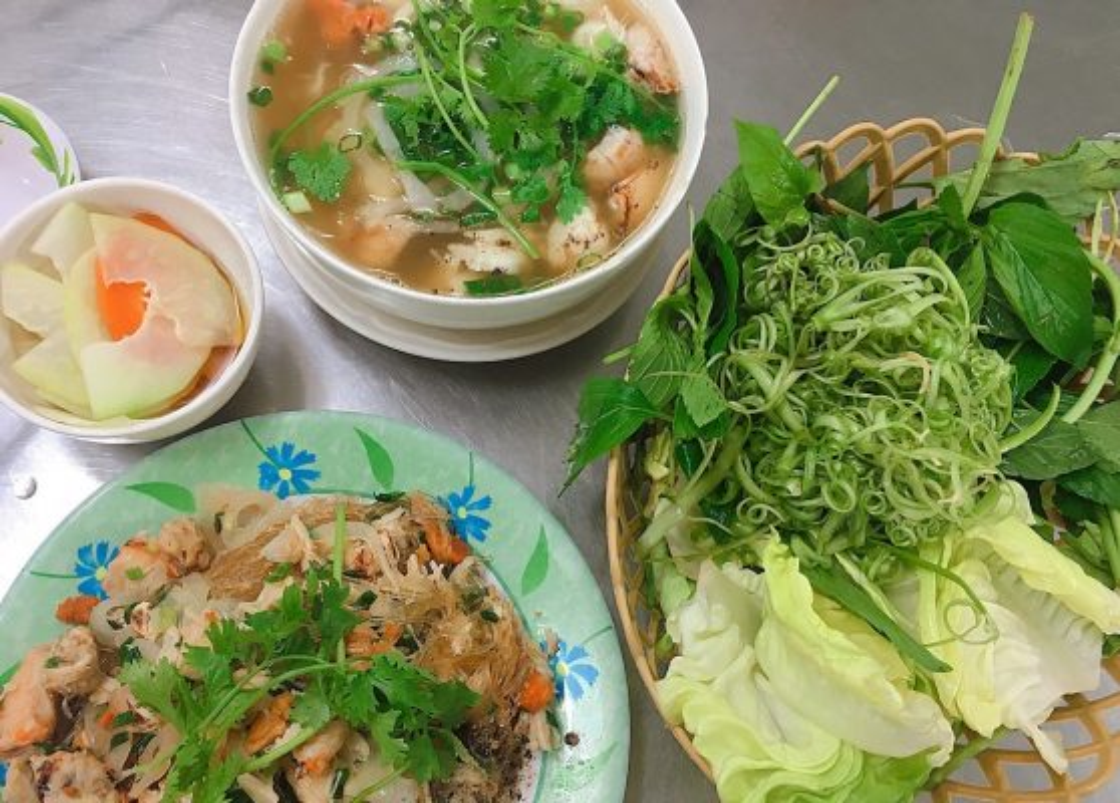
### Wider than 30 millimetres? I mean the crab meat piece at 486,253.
No

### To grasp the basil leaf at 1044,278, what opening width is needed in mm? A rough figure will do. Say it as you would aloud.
Thirty-three millimetres

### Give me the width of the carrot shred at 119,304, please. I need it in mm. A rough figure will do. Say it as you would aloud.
Twenty-two millimetres

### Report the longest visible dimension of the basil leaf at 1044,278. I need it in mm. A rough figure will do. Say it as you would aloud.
Sixty-seven millimetres

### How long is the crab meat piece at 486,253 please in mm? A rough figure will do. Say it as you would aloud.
Thirty-two millimetres

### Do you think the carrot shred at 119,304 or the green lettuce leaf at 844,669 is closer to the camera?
The green lettuce leaf

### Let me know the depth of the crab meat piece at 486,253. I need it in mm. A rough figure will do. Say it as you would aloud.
Six hundred fifteen millimetres

